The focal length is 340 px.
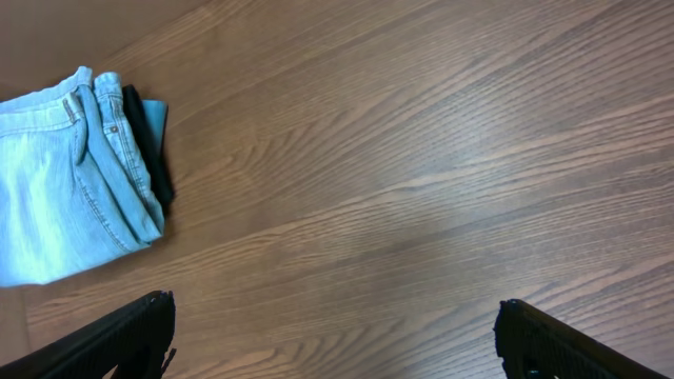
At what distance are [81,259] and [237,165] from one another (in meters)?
0.237

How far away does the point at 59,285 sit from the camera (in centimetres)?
58.9

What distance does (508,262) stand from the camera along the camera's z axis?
1.321 feet

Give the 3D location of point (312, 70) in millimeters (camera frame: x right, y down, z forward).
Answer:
(-37, -172, 487)

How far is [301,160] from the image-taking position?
482 mm

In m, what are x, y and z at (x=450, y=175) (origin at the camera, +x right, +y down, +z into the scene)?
(0.140, -0.019, 0.427)

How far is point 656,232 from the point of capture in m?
0.366

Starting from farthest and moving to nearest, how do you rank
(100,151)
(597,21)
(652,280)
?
1. (100,151)
2. (597,21)
3. (652,280)

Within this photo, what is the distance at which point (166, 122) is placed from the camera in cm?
55.0

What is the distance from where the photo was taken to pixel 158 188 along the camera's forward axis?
0.507 metres

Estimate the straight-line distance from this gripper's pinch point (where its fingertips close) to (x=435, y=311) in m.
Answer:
0.366

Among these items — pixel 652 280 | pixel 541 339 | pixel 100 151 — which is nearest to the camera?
pixel 541 339

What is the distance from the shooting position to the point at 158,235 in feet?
1.542

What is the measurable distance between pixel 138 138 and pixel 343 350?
415 millimetres

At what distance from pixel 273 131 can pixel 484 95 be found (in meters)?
0.288

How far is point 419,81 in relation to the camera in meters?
0.445

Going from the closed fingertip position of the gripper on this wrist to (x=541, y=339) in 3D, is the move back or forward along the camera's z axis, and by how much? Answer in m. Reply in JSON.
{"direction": "back", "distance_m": 0.020}

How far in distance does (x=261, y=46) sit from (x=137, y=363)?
0.506 m

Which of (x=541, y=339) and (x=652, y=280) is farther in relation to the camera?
(x=652, y=280)

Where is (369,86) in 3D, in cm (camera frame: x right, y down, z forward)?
(4.2, -14.0, 46.3)

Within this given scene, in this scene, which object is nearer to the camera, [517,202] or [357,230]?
[517,202]

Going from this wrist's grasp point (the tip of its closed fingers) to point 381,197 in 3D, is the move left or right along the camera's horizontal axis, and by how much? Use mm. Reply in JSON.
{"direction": "right", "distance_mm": 58}

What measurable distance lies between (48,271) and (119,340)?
1.678 feet

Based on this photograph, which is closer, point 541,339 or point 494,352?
point 541,339

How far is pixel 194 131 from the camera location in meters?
0.534

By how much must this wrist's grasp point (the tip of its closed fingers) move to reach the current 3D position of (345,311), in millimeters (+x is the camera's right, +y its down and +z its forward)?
(11, 126, 356)

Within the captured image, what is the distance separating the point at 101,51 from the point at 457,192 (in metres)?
0.626
